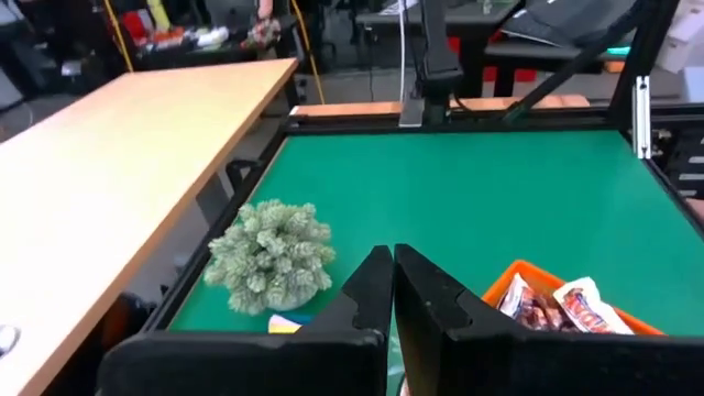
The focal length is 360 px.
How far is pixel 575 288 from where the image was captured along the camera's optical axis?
37.3 cm

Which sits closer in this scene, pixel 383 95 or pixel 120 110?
pixel 120 110

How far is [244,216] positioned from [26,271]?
0.452 metres

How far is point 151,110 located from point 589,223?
1164mm

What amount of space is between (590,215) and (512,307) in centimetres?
26.0

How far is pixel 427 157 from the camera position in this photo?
2.348 ft

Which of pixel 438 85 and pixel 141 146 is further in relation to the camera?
pixel 141 146

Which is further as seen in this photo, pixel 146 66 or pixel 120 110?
pixel 146 66

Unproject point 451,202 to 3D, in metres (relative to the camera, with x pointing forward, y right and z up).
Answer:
(0.601, 0.163, -0.002)

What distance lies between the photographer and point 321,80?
3.163 metres

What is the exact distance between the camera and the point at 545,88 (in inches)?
27.56

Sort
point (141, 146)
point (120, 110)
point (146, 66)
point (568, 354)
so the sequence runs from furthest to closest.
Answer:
1. point (146, 66)
2. point (120, 110)
3. point (141, 146)
4. point (568, 354)

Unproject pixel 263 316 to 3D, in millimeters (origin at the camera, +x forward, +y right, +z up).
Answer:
(479, -123, -154)

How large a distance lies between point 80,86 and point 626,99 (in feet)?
9.370

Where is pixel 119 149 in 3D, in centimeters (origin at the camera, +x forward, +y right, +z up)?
(90.2, -60.2, 13.5)

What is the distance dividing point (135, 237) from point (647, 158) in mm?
898

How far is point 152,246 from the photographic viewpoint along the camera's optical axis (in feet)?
2.010

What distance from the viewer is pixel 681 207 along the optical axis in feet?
1.709

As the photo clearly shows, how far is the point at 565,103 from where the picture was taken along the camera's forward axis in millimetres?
780

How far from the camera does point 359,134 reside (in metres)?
0.828

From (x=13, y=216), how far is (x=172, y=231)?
36.1cm

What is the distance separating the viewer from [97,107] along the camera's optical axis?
119.0cm

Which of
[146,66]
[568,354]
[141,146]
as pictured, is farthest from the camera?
[146,66]
